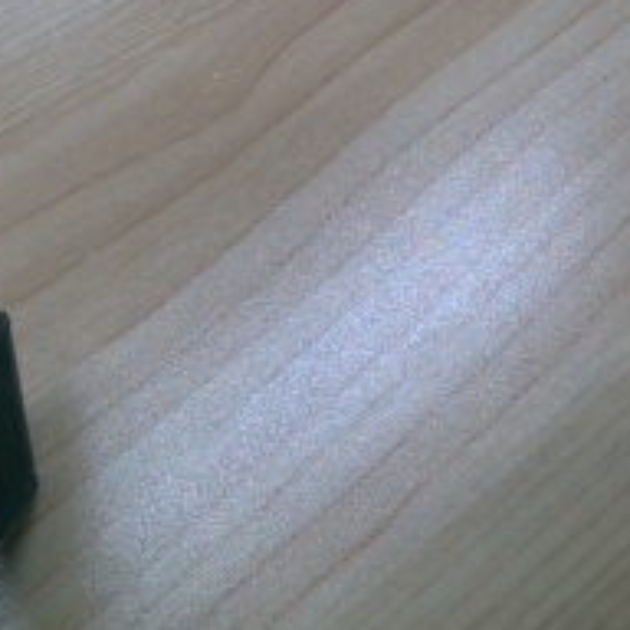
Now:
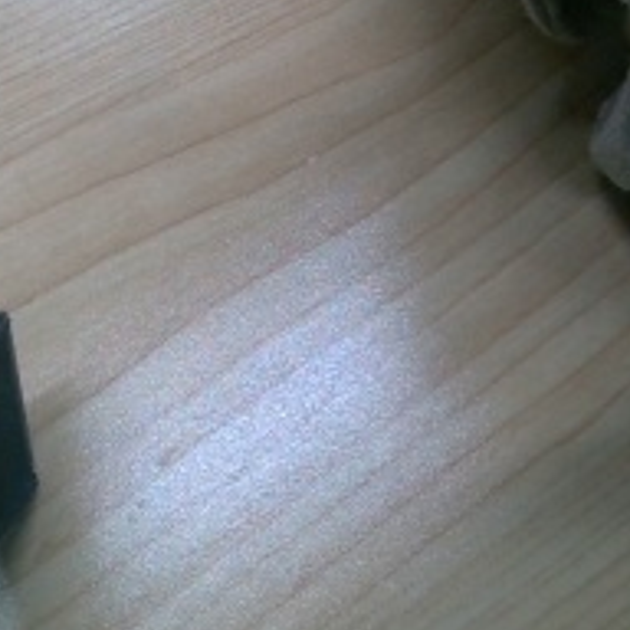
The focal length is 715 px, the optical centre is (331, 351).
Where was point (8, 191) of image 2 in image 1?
out of view
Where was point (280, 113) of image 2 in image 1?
[58, 208]
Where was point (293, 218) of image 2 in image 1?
[68, 325]
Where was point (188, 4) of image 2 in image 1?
out of view
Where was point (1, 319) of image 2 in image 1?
on the gripper
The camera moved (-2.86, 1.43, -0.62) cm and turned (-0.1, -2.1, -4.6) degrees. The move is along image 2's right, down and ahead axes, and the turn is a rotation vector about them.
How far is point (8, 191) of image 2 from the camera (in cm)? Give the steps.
Match in image 1: out of view, so can't triangulate
Estimated depth ≈ 11.5 cm
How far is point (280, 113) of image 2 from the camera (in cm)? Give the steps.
Match in image 1: (58, 208)
Lens distortion: small
Corrected for the turn = (58, 208) rotated by (0.1, 2.1, 4.6) degrees = (100, 188)
Parallax in x = 100 - 280 = -180 px
Pixels from centre = 100 - 331 = -231 px
Depth = (focal length * move right - pixels from centre * move ahead) / parallax = (715 * (-2.86) - (-231) * (-0.62)) / (-180) = (-2044.9 - 143.22) / (-180) = -2188.12 / (-180) = 12.2 cm
